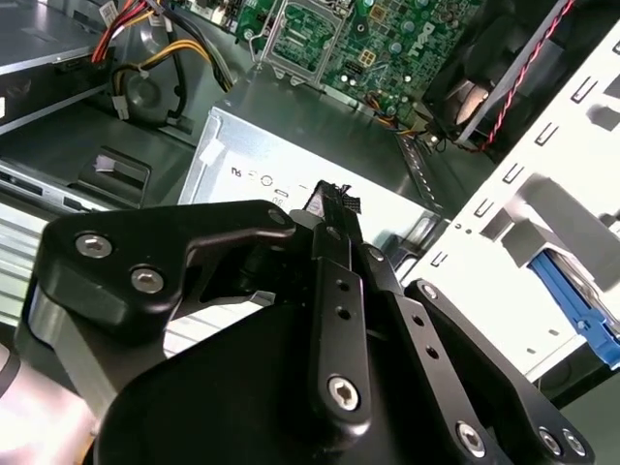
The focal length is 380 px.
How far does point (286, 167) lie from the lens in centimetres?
20.7

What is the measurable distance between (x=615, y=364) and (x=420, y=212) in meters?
0.191

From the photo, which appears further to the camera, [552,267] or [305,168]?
[552,267]

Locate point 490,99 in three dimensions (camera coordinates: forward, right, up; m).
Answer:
(0.180, 0.086, 0.062)

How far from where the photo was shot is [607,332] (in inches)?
10.92

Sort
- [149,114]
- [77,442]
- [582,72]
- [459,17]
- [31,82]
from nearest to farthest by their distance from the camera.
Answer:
[582,72] → [31,82] → [459,17] → [149,114] → [77,442]

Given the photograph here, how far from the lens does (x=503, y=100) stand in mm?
179

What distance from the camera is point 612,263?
0.264 m

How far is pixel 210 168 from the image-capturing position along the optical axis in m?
0.209

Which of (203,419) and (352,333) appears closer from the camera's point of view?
(203,419)

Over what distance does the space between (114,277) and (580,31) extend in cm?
20.2

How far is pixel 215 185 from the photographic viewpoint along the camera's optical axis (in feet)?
0.702

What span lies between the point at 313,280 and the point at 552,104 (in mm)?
146

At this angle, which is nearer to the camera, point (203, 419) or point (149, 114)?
point (203, 419)

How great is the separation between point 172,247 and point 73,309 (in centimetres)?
2.2

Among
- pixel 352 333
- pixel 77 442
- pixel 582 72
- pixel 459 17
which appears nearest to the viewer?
pixel 352 333

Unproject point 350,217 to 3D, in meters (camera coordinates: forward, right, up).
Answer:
(0.146, 0.016, 0.005)

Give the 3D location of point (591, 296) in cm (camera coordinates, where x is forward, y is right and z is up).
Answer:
(31.2, 23.3, -5.5)

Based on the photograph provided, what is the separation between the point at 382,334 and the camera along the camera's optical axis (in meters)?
0.096

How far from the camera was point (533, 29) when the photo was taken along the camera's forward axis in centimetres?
18.0

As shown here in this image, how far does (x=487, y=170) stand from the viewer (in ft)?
0.668

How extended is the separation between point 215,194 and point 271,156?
4.0 cm
